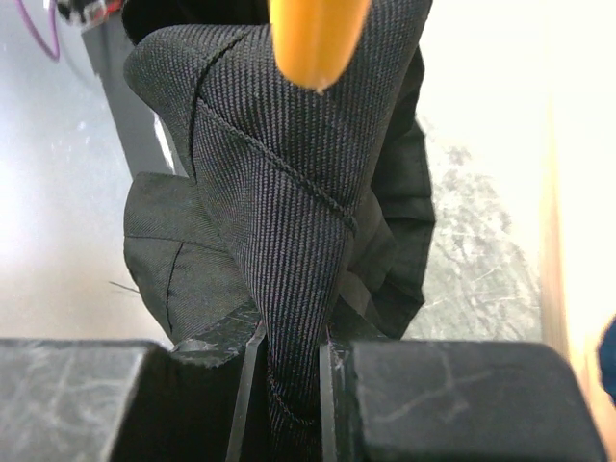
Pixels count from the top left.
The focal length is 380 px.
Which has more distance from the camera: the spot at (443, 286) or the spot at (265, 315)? the spot at (443, 286)
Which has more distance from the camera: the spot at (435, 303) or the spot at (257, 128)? the spot at (435, 303)
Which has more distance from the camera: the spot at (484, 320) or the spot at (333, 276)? the spot at (484, 320)
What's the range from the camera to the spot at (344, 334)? 8.3 centimeters
